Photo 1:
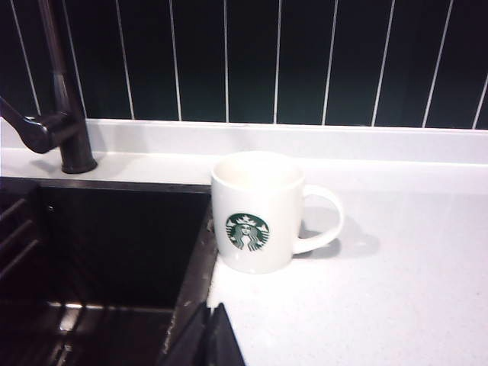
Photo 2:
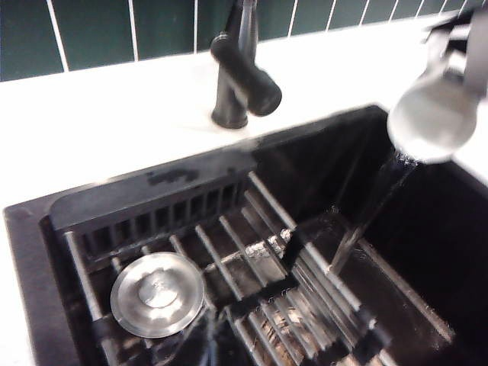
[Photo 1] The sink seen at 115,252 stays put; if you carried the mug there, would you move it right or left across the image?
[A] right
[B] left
B
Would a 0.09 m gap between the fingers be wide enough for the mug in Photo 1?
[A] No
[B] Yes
A
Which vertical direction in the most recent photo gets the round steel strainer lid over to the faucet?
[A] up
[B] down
A
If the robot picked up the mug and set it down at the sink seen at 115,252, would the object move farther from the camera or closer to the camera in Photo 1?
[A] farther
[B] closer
A
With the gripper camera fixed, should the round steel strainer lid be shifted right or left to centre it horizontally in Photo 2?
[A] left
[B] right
B
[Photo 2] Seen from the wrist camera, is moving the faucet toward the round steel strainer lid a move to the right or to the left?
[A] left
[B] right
A
